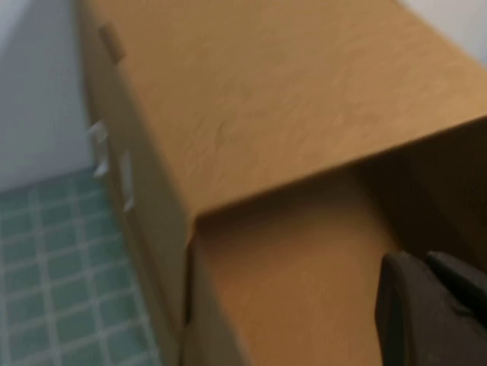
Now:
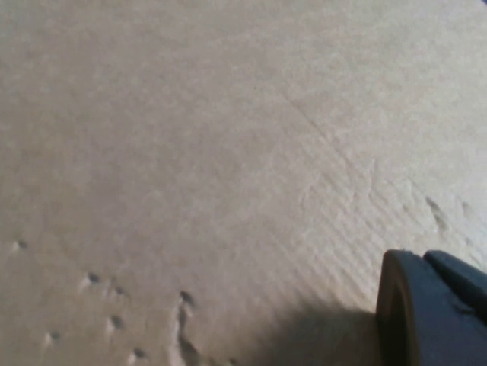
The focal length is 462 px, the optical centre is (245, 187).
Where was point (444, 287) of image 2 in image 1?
on the gripper
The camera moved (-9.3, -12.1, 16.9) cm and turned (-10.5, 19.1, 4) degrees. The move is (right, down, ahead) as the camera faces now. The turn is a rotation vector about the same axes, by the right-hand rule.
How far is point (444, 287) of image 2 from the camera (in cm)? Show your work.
In image 1: it moves with the camera, so can't triangulate
Depth ≈ 9.2 cm
